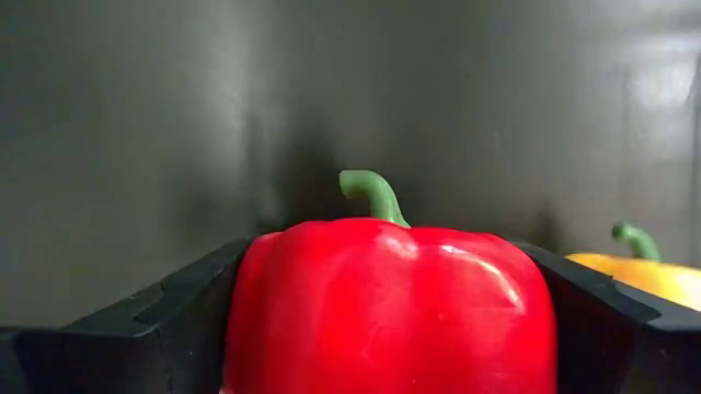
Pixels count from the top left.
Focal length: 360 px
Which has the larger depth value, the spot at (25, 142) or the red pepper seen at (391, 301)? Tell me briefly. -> The spot at (25, 142).
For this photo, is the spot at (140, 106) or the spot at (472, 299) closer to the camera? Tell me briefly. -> The spot at (472, 299) is nearer.
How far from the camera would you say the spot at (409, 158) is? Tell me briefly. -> That's 156 mm.
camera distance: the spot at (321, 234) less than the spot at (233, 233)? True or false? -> True.
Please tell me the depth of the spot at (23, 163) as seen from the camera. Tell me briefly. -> I'd estimate 135 mm.
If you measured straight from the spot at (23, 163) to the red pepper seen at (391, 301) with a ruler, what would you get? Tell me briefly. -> Just about 152 mm.
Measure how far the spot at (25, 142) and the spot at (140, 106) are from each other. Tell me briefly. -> Just about 44 mm.
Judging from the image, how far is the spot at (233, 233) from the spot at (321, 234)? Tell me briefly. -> Roughly 87 mm in a straight line.
